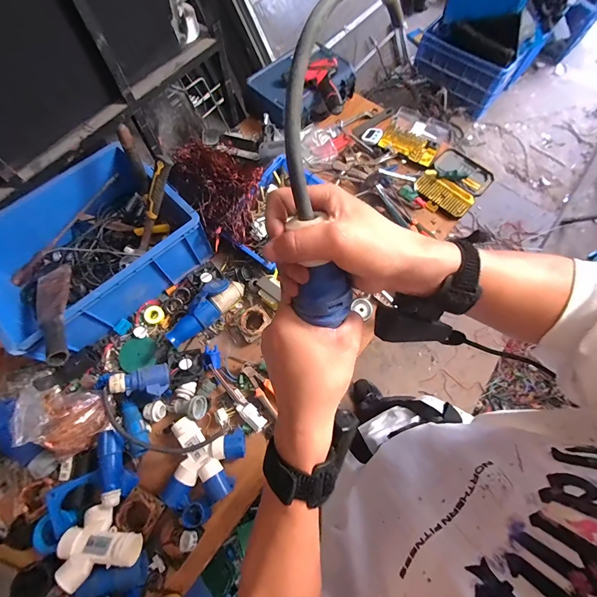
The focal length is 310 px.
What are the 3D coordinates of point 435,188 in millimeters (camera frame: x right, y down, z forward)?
(451, -362, 1034)

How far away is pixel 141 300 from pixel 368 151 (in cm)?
86.8

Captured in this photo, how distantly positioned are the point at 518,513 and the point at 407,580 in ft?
0.35

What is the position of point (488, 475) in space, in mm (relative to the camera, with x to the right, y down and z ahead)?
(164, 153, 272)

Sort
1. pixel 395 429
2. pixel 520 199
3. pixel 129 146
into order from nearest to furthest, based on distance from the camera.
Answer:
pixel 395 429 → pixel 129 146 → pixel 520 199

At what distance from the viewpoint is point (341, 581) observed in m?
0.34

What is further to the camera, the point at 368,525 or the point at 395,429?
the point at 395,429

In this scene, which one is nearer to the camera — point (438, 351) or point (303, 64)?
point (303, 64)

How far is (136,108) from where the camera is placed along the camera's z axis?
93.3cm

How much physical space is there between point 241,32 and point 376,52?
1155 millimetres

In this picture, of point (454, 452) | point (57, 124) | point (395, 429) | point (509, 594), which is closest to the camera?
point (509, 594)

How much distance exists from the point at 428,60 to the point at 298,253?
2815mm

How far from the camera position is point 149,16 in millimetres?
859

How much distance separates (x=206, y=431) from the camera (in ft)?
2.47

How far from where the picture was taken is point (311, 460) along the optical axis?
23.8 cm

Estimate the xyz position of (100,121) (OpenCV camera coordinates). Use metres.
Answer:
(-0.554, -0.495, 0.879)

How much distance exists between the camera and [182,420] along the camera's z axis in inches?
29.02

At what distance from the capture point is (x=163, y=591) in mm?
640

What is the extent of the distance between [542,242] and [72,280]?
2.34 metres

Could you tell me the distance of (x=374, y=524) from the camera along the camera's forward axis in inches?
13.61

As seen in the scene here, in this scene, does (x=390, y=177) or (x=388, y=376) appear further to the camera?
(x=388, y=376)

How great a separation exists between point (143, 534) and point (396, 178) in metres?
1.15

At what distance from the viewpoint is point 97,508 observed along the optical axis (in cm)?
63.8
